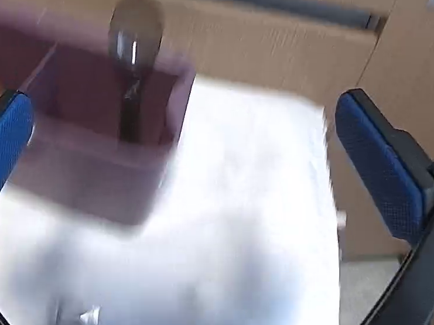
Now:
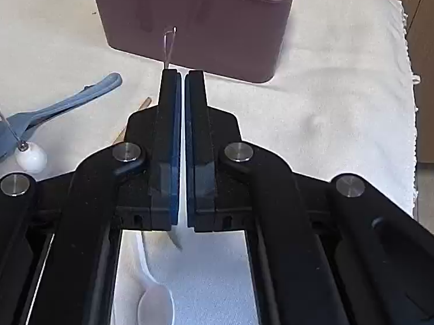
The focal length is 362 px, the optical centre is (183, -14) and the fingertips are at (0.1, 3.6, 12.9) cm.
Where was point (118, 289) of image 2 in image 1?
out of view
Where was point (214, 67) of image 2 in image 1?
[65, 209]
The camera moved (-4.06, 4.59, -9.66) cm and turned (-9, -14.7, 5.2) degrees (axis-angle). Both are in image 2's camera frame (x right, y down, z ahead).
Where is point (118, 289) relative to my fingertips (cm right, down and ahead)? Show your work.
Match in image 1: out of view, so can't triangulate
Estimated depth ~ 17.6 cm
Right of the camera ~ -4.4 cm
Down from the camera ~ 20.3 cm
Offset = (right, down, depth) - fingertips = (-4.4, 20.3, 17.6) - (0.1, 3.6, 12.9) = (-4.5, 16.7, 4.7) cm
Is that point where the fingertips would close? no
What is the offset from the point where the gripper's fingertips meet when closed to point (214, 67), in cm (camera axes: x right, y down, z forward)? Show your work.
Match in image 1: (65, 209)
Lens distortion: too large to triangulate
Estimated depth ~ 33.6 cm
Right of the camera ~ 2.9 cm
Down from the camera ~ 7.7 cm
Offset = (right, down, depth) - fingertips = (2.9, 7.7, 33.6) - (0.1, 3.6, 12.9) = (2.8, 4.1, 20.7) cm
Is that point where the fingertips would close? no
